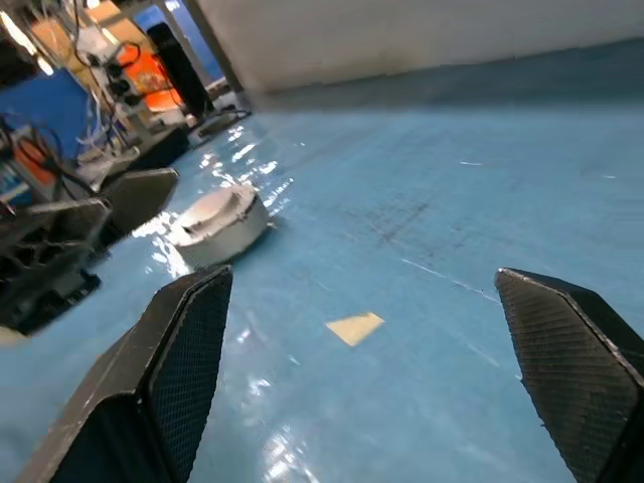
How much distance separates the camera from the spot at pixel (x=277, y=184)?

About 46.2 centimeters from the camera.

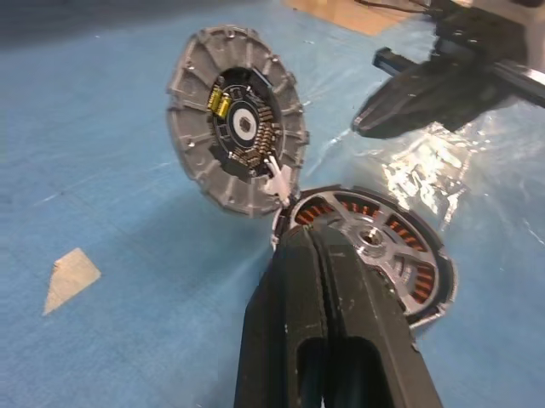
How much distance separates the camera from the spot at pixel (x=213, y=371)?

About 14.5 centimeters from the camera.

